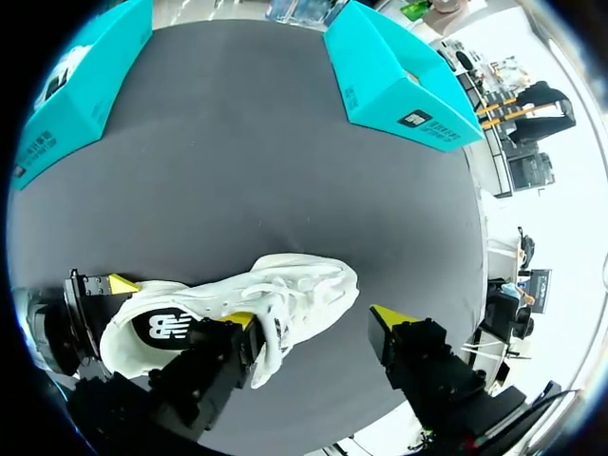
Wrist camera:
Of the point at (326, 315) and the point at (470, 153), the camera is farther from the point at (470, 153).
Between the point at (326, 315) and the point at (344, 114), the distance is 31.9 centimeters.
In camera coordinates, the point at (344, 114) has a depth of 30.6 centimeters.
In camera coordinates, the point at (387, 114) has a depth of 28.3 centimeters.
